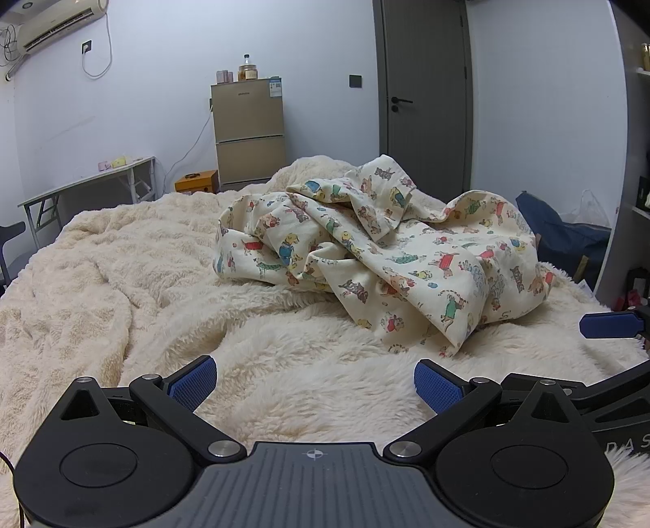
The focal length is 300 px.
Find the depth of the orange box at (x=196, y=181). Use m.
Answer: about 1.60 metres
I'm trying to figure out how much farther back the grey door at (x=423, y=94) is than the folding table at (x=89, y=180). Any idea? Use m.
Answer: about 0.58 metres
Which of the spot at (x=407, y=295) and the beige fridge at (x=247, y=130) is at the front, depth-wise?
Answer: the spot at (x=407, y=295)
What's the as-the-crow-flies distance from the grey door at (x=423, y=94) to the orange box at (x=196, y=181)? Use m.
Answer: about 1.83 metres
